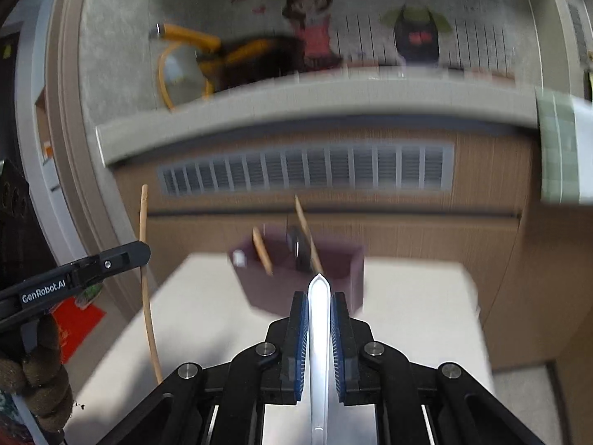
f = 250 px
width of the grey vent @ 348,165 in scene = 7.3 cm
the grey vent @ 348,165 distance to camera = 39.1 cm
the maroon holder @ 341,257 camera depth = 34.6 cm
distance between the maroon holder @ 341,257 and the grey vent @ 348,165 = 14.7 cm
